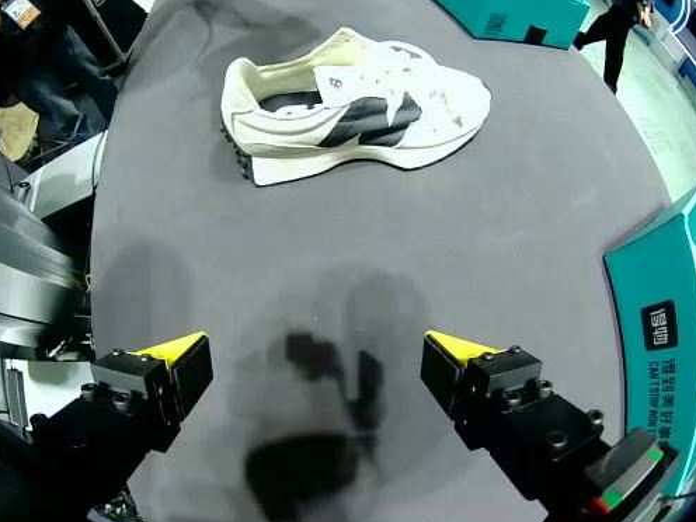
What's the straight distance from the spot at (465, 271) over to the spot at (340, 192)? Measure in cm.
14.4

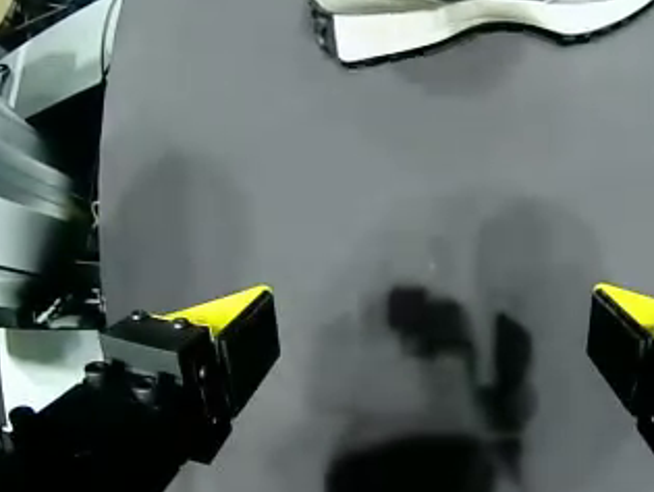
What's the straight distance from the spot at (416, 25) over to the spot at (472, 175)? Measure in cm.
10.1

